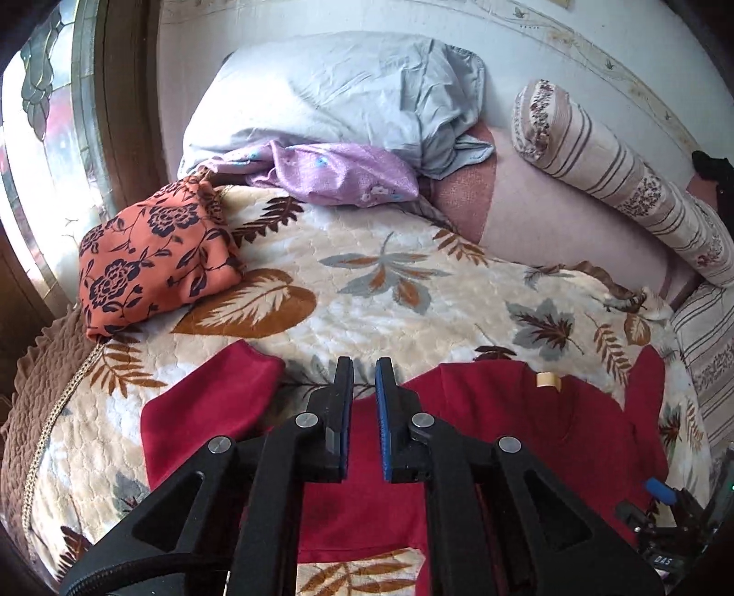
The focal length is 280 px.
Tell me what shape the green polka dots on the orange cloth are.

No green dots; it has dark flowers.

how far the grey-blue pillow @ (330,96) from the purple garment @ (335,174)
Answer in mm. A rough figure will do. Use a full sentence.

Going straight from the grey-blue pillow @ (330,96) to the purple garment @ (335,174) covers 197 mm.

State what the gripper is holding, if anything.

The gripper isn't holding anything between its jaws, which are slightly apart above the red garment.

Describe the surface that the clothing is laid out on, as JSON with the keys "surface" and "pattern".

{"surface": "quilted cream cover", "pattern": "brown and grey leaves"}

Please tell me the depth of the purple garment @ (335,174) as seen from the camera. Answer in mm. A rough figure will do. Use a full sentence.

Relative to the camera, the purple garment @ (335,174) sits at a depth of 386 mm.

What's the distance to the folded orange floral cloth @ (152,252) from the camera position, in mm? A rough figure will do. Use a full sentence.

The camera depth at the folded orange floral cloth @ (152,252) is 274 mm.

